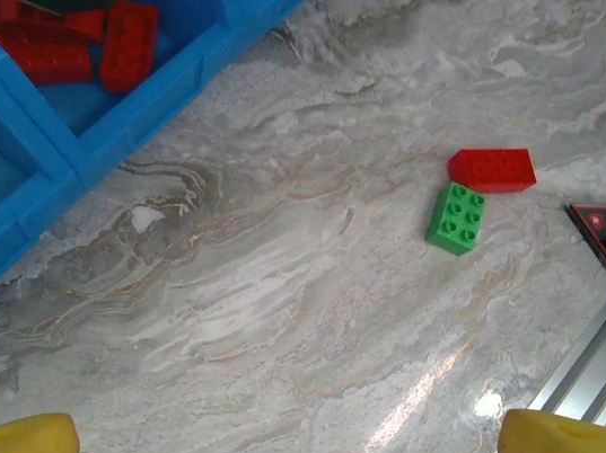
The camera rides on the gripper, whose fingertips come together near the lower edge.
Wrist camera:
Is the green brick at (455,218) left or right of the robot hand? Right
Work out how far the gripper fingertips are from the dark triangle at (600,221). Approximately 40.9 cm
Work out how far left or right the red brick at (491,169) is from the claw. 16.5 cm to the right
Along the direction of approach, how far does the red brick at (491,169) lie ahead of the tips? Approximately 28.7 cm
In the direction the fingers point, how far is the green brick at (455,218) ahead of the jaws? Approximately 25.6 cm
